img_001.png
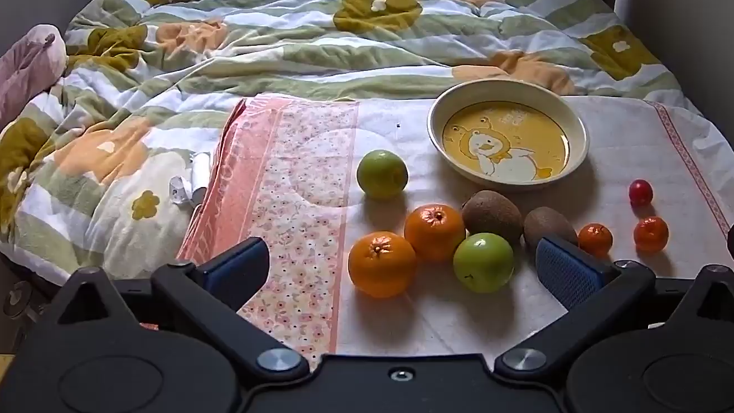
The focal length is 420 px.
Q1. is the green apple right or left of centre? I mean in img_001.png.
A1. right

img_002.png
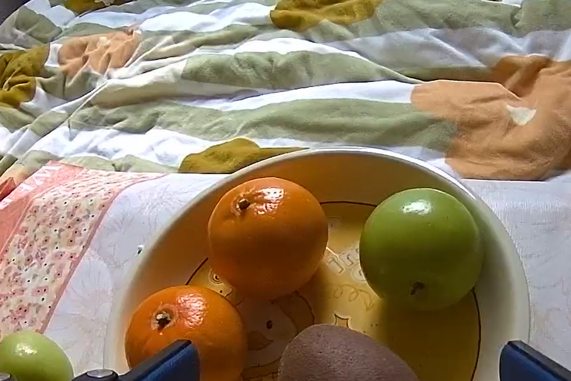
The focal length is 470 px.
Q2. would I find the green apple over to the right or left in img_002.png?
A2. right

